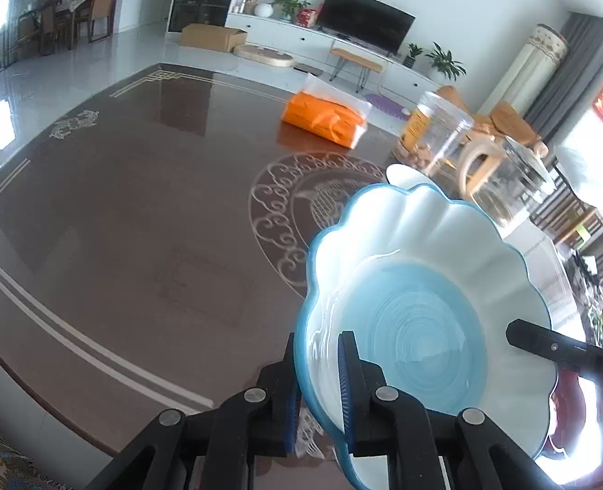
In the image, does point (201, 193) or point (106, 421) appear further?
point (201, 193)

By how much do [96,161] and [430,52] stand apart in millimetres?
2935

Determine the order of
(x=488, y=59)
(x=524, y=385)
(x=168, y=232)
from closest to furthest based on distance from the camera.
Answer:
1. (x=524, y=385)
2. (x=168, y=232)
3. (x=488, y=59)

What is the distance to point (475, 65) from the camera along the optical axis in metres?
1.991

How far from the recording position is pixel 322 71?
2387mm

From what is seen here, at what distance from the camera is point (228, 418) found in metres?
0.063

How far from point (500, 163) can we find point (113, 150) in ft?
2.186

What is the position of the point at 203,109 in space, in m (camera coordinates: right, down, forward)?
(-0.181, -0.250, 0.452)

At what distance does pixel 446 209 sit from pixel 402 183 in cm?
24.2

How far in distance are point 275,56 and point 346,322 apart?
2.776m

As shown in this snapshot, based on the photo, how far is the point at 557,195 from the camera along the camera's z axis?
1553 mm

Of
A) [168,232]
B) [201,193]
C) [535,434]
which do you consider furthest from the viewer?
[201,193]

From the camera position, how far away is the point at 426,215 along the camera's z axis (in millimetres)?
158

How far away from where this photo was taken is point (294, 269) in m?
0.296

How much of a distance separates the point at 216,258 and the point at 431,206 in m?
0.208

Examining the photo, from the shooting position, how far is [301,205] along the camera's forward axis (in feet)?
1.182

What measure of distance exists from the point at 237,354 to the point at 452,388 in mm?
172

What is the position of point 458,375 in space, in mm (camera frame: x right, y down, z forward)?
(95, 78, 138)

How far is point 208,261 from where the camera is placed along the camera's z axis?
273 millimetres

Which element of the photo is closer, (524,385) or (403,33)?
(524,385)

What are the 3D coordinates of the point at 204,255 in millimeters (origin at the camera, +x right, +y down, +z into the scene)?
(-99, 9, 276)

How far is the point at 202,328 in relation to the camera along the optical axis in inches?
9.03

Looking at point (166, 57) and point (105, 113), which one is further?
point (166, 57)
